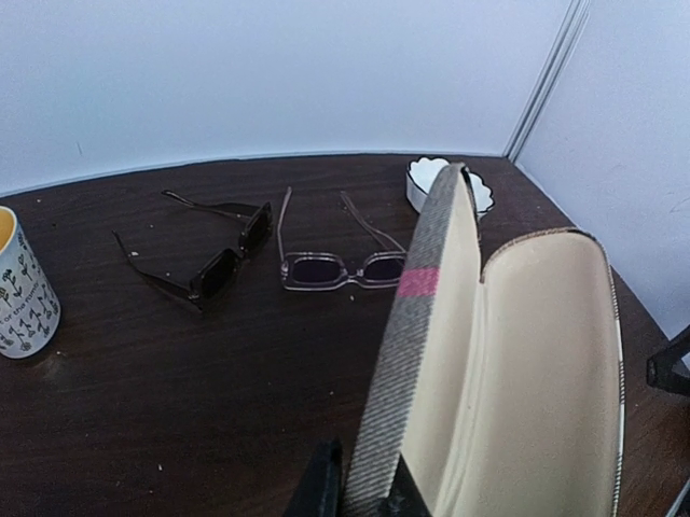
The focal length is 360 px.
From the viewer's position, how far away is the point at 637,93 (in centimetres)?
48.8

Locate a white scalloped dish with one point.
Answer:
[431,178]

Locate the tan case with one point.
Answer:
(485, 355)

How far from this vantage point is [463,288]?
140mm

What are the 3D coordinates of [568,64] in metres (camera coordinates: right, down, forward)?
(0.466, -0.447, 0.609)

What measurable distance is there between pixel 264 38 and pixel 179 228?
288 millimetres

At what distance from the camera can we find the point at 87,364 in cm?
26.3

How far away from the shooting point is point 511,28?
1.783 ft

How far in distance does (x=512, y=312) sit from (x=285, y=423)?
0.701 ft

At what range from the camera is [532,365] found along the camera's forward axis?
5.05 inches

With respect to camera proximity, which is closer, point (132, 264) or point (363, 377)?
point (363, 377)

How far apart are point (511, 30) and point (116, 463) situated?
0.85 m

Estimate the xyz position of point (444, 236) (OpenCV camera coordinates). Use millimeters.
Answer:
(26, -10, 104)

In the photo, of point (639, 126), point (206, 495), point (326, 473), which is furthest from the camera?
point (639, 126)

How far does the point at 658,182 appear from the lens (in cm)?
49.8

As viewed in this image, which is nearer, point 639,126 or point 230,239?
point 230,239

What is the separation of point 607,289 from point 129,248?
43.4cm

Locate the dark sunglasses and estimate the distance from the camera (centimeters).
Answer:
[217,276], 33.5 centimeters

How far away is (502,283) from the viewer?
0.16 m

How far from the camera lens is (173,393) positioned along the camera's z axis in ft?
0.89
